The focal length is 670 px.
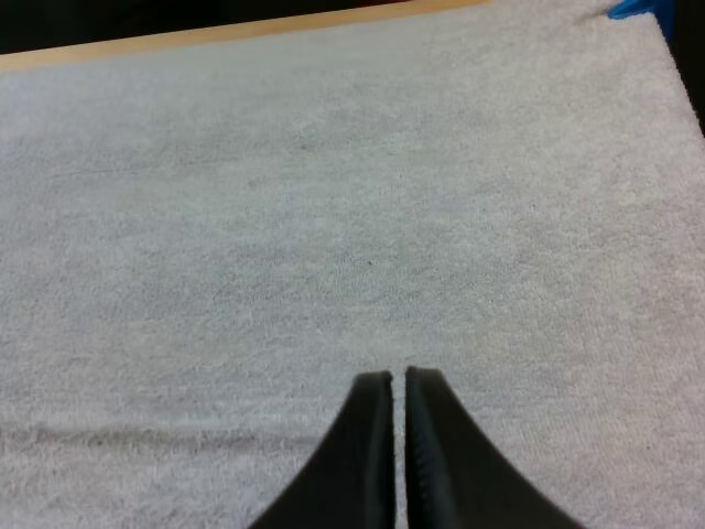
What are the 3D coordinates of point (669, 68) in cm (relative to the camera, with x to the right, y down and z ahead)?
(24.9, -16.6, 54.6)

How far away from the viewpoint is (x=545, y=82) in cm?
56.3

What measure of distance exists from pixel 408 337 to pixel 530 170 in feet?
0.562

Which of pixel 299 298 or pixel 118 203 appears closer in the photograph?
pixel 299 298

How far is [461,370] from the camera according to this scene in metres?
0.386

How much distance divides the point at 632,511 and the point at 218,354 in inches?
9.89

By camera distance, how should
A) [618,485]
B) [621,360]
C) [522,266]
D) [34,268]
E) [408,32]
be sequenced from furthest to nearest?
[408,32] → [34,268] → [522,266] → [621,360] → [618,485]

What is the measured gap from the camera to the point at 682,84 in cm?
53.1

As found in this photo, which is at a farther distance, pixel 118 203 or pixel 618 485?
pixel 118 203

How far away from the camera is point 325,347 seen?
1.362ft

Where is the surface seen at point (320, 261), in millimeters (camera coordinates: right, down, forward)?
(-28, -9, 468)

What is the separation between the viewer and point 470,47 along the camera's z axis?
0.618 metres

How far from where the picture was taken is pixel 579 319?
15.59 inches

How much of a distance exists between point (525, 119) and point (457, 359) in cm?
23.6

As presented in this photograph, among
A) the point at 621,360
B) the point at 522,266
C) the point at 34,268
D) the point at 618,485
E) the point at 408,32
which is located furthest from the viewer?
the point at 408,32

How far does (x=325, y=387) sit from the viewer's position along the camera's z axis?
395mm

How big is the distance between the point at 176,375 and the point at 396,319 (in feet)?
0.464

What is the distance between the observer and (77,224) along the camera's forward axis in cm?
54.6

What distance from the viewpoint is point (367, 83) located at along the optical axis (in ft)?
2.010

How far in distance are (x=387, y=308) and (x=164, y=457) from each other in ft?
0.521

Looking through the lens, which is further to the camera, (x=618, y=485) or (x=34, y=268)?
(x=34, y=268)

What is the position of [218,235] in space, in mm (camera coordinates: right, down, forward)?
(-107, -30, 507)

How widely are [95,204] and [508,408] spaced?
0.381 m
